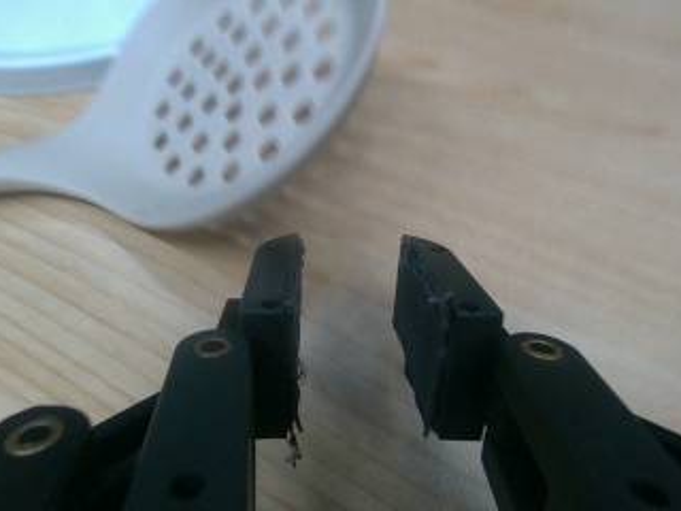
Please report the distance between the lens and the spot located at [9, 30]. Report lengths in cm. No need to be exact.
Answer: 17 cm
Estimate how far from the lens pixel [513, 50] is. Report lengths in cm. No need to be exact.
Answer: 20 cm
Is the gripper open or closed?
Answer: The gripper is open, with a clear gap between its two fingers.
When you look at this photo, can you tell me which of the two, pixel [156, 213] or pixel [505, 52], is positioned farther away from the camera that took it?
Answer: pixel [505, 52]
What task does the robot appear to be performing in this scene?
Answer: Possibly reaching for a kitchen utensil
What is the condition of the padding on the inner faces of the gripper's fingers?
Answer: Worn and frayed
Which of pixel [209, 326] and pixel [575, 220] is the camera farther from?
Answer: pixel [575, 220]
